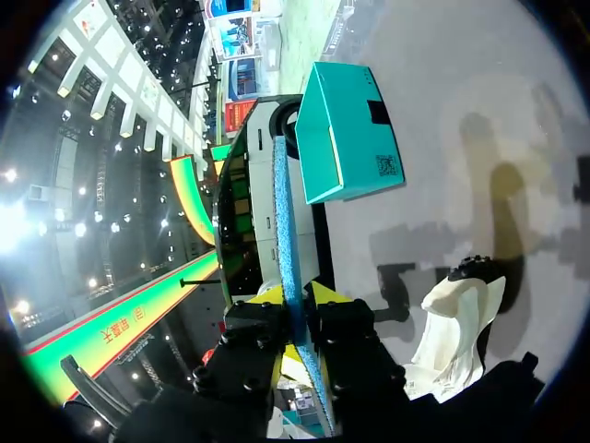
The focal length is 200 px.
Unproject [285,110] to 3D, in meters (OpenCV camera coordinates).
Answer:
(-0.213, -1.553, 2.676)

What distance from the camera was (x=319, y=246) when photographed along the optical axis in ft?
8.872

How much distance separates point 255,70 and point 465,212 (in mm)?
7405

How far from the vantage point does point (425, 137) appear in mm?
265

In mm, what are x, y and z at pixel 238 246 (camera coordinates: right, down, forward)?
(-857, 476, 2629)

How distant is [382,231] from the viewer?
0.466 m

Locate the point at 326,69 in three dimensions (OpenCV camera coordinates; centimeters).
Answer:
(5.9, -30.9, 33.8)

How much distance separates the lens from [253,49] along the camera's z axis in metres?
4.771

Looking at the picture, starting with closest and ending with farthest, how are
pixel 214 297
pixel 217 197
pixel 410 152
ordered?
pixel 410 152, pixel 217 197, pixel 214 297

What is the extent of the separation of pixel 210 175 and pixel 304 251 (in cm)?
485.2

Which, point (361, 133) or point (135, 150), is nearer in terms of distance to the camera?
point (361, 133)

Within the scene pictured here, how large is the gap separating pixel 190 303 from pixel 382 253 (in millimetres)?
6966

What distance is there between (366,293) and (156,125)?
741.0 cm

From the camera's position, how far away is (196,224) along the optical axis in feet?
19.622

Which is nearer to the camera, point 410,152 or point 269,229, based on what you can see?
point 410,152

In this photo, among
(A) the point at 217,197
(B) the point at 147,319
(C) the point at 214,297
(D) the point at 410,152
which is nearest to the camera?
(D) the point at 410,152

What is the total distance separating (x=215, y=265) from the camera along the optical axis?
6362mm

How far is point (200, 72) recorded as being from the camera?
5.513 metres

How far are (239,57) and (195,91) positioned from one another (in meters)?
2.153

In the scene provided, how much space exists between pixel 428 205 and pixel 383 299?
31.6 cm

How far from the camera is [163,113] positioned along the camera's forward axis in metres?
5.079

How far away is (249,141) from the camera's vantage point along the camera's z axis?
257.4 cm

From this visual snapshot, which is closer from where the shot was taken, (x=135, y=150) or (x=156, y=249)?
(x=135, y=150)
